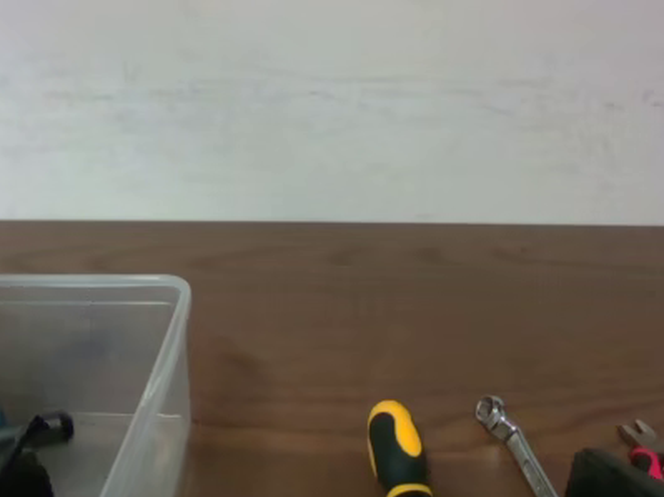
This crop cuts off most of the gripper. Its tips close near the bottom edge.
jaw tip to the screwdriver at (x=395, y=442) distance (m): 0.205
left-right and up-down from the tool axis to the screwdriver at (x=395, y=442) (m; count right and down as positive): [0.048, 0.120]
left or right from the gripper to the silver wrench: right
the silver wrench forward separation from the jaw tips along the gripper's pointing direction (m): 0.206
